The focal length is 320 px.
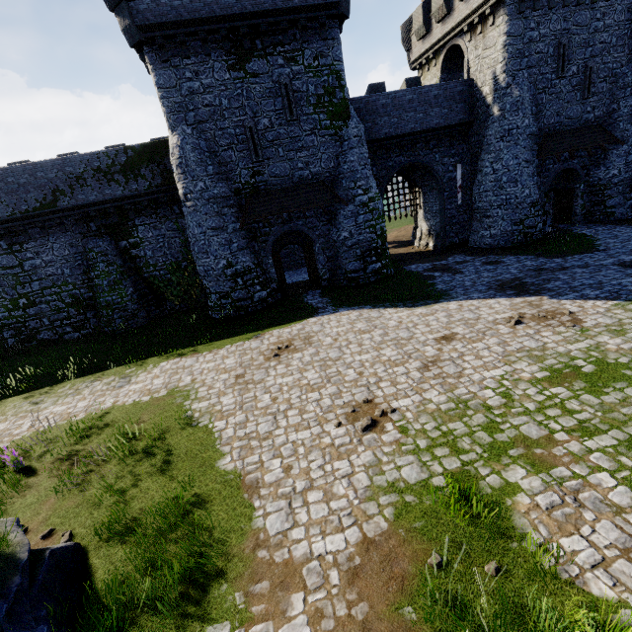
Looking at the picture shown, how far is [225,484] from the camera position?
695cm

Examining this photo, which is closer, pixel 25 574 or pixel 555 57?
pixel 25 574

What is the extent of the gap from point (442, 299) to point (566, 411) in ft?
26.8

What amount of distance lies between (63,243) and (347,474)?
21954 millimetres

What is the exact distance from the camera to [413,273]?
20.1 metres

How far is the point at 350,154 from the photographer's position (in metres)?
18.4

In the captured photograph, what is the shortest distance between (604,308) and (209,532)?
13.5m

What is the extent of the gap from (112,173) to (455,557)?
22.9 meters

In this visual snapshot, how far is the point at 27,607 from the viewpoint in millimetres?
4109

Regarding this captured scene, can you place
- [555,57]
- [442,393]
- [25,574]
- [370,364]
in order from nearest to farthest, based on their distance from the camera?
1. [25,574]
2. [442,393]
3. [370,364]
4. [555,57]

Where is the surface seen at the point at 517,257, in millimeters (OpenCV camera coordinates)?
(12192, -3547, 19078)

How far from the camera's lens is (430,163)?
23062 mm

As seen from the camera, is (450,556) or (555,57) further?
(555,57)

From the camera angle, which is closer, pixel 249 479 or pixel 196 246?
pixel 249 479

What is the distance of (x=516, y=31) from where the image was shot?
60.6ft

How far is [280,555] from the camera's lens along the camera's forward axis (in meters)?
5.33

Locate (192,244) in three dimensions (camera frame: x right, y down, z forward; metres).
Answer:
(-7.02, -4.06, 17.91)

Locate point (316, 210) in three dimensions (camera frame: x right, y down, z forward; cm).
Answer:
(3, -636, 1911)

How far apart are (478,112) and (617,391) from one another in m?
21.8

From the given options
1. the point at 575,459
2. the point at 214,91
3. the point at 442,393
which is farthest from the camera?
the point at 214,91

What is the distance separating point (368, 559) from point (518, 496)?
2.82 meters

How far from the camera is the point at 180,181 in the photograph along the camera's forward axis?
16750 millimetres

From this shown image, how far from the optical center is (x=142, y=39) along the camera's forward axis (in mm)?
14547
